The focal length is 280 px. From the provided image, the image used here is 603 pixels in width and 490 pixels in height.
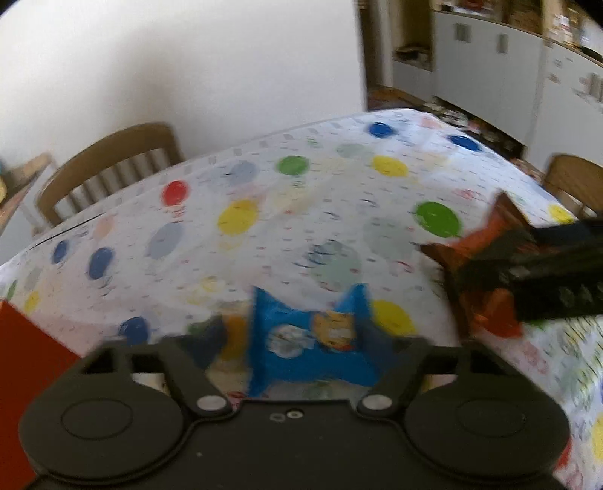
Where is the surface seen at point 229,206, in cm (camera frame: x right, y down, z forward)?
(-7.0, -5.3, 28.8)

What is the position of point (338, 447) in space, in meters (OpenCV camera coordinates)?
(0.008, 0.038, 0.046)

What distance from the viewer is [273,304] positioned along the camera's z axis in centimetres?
16.5

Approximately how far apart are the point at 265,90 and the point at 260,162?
72.7 cm

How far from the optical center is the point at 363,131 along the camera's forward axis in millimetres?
353

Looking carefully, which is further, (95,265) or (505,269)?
(95,265)

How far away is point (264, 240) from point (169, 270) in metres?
0.09

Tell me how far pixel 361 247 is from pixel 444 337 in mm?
99

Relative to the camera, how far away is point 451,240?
21.5cm

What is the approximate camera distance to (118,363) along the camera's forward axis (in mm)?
71

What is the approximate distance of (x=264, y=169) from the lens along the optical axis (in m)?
0.32

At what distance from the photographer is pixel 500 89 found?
1.23 meters

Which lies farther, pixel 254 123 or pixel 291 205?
pixel 254 123

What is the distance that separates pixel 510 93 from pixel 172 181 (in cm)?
199.7

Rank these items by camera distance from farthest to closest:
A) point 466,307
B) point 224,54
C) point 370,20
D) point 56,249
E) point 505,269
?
point 370,20, point 224,54, point 56,249, point 466,307, point 505,269

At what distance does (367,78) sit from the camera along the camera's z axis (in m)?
2.36

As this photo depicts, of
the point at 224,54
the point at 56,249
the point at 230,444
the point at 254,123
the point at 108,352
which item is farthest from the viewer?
the point at 254,123

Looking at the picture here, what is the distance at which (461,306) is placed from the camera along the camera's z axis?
0.525 ft

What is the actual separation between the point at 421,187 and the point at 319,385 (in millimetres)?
216

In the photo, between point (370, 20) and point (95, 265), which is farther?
point (370, 20)

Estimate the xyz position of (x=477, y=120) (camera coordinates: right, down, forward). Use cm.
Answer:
(140.1, -105.5, 165.1)

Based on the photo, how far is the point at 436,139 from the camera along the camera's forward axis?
1.059ft

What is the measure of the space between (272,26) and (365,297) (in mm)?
973
